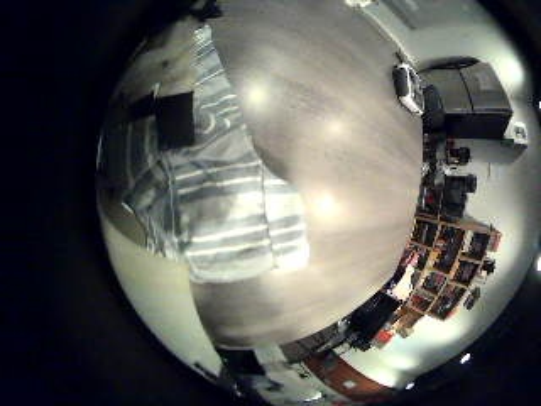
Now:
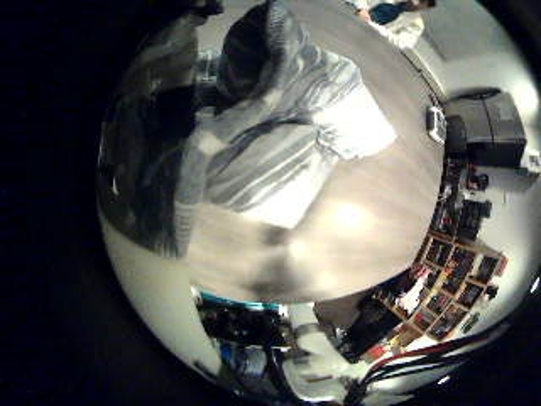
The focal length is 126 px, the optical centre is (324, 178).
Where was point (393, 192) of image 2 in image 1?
[340, 215]
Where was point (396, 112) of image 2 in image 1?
[332, 63]
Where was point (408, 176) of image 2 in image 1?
[370, 177]
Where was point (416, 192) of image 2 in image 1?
[389, 195]
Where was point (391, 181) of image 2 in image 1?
[332, 198]
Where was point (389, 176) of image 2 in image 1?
[326, 190]
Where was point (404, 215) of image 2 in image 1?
[372, 237]
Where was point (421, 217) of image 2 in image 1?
[400, 223]
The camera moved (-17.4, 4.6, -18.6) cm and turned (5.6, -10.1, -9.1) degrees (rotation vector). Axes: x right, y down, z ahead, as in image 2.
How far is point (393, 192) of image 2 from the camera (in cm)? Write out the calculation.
In image 1: (340, 215)
Lens distortion: small
With the camera's turn undone = (340, 215) rotated by (-5.6, 10.1, 9.1) degrees = (357, 234)
Disparity in y = 234 − 192 = 42 px
Pixels from centre = 234 − 178 = 56 px
Depth = (focal length × move down − pixels from centre × move ahead) / disparity = (126 × 4.6 − 56 × (-18.6)) / 42 = (579.6 − (-1041.6)) / 42 = 1621.2 / 42 = 38.6 cm
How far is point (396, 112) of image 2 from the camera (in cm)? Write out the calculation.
In image 1: (332, 63)
Lens distortion: too large to triangulate
Estimated depth ≈ 37.9 cm
